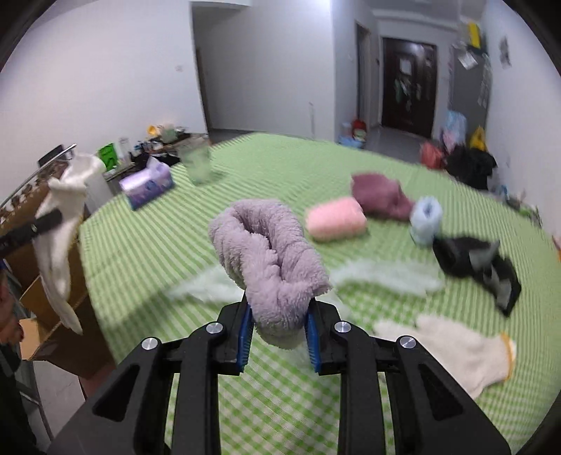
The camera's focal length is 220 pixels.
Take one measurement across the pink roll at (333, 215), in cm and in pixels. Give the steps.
Actual size ≈ 6.7 cm
Opposite edges: (330, 200), (340, 240)
Apparent size = √((340 − 330)² + (240 − 200)²) = 41 px
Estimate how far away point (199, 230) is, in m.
0.38
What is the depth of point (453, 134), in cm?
168.3
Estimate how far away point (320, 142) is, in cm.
72.5
